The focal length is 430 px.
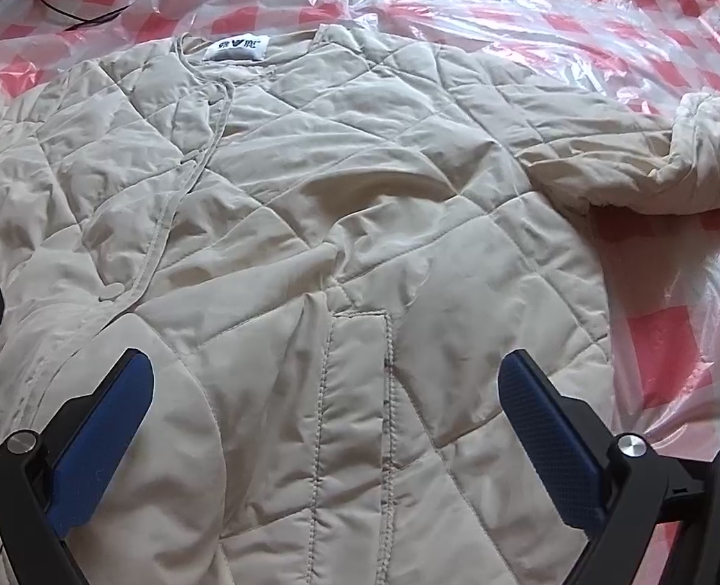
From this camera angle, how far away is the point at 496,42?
1.308ft

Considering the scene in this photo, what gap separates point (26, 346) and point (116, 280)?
7.2cm

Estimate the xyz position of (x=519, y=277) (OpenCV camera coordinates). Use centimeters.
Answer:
(9.0, -0.7, 23.2)

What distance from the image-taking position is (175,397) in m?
0.155

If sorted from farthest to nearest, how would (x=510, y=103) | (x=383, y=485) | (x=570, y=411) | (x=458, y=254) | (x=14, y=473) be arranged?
(x=510, y=103) → (x=458, y=254) → (x=383, y=485) → (x=570, y=411) → (x=14, y=473)

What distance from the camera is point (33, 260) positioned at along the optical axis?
21.9cm

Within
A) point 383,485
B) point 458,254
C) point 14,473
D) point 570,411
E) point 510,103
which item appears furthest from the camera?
point 510,103

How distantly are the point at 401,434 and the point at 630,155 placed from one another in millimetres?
260

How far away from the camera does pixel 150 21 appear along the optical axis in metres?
0.446

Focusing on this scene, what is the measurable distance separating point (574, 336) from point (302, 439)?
15.0 centimetres

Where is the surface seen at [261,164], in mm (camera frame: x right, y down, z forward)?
(-65, -84, 270)

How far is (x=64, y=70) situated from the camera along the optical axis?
0.383m

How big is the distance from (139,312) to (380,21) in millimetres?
421

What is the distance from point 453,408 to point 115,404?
15.0 centimetres

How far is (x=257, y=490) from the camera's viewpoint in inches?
6.82

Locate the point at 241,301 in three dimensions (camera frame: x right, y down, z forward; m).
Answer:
(-0.057, 0.005, 0.203)

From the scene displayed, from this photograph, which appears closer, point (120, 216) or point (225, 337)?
point (225, 337)

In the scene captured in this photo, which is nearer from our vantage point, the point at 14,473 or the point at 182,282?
the point at 14,473

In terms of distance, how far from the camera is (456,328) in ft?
0.708

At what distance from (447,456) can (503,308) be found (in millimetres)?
84

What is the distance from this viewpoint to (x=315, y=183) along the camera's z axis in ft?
0.842

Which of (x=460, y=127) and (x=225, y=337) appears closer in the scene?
(x=225, y=337)

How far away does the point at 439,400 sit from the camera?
19.8 centimetres
